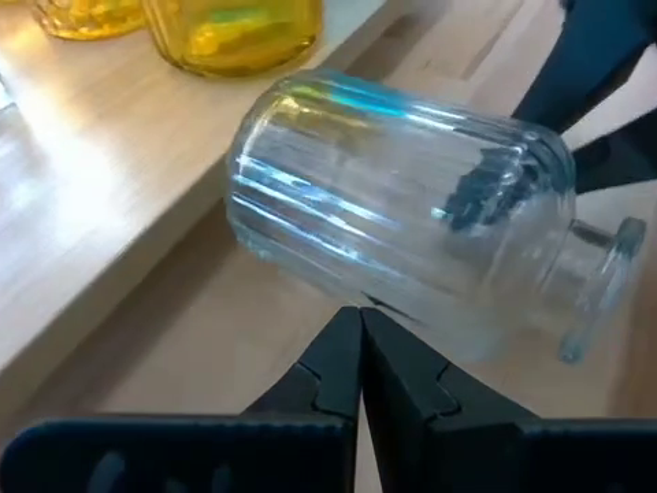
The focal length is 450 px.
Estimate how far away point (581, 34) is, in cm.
10.8
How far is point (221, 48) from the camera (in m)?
0.144
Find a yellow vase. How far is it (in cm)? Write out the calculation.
Position in the image: (229, 39)
Endpoints: (155, 38), (315, 38)
Apparent span = 315 - 155 = 160 px
True span: about 5.4 cm
Depth = focal length * true span / apparent span = 450 * 5.4 / 160 = 15.2 cm
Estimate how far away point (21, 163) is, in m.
0.132
